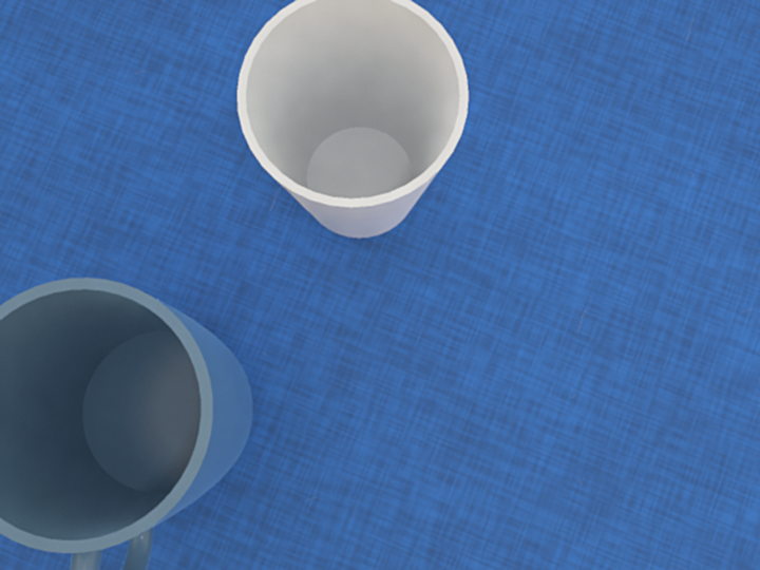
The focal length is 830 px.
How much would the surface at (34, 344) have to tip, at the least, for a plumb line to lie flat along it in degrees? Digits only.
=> 1
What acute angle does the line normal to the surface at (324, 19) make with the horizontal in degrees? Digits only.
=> 6
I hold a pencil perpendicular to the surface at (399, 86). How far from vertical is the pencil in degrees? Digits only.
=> 84
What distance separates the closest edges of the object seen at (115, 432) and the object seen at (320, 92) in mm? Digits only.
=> 58
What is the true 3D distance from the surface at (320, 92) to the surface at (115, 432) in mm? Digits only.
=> 183
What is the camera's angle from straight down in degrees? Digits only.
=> 8
